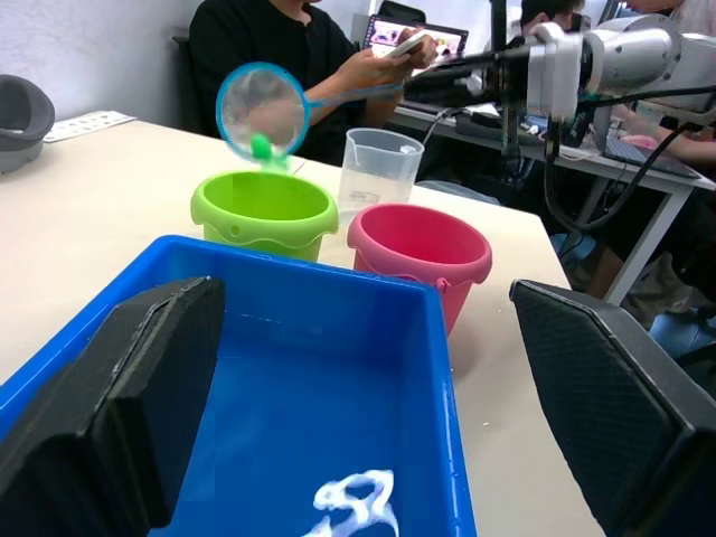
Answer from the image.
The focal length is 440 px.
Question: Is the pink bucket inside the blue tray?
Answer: No, the pink bucket is on the table outside the blue tray.

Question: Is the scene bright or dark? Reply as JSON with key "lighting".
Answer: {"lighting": "bright"}

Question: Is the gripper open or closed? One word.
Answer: Open

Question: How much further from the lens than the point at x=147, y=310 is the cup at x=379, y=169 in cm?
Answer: 47.0 cm

